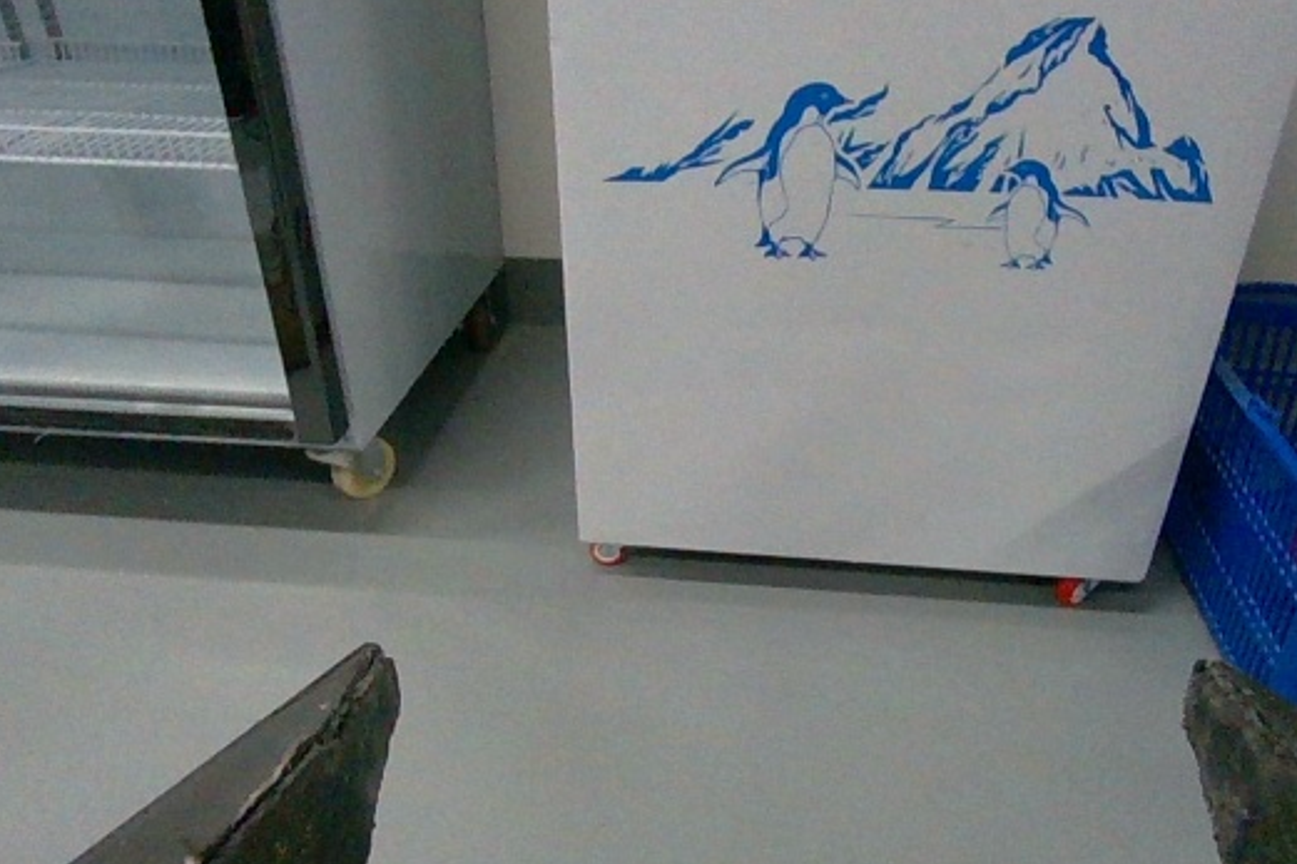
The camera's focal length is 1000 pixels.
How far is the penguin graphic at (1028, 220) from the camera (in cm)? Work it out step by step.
Physical span ≈ 6.4 cm
Opposite edges: (999, 181), (1051, 251)
Span in pixels = sqrt((1051 - 999)^2 + (251 - 181)^2) = 87 px
Depth = focal length * physical span / span in pixels = 1000 * 6.4 / 87 = 73.6 cm
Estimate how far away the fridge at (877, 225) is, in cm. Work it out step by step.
Physical span ≈ 49.1 cm
Opposite edges: (563, 225), (1250, 225)
Span in pixels = 1250 - 563 = 687 px
Depth = focal length * physical span / span in pixels = 1000 * 49.1 / 687 = 71.5 cm
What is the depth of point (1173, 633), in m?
0.86
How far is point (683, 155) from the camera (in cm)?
71.5
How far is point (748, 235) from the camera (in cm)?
73.9
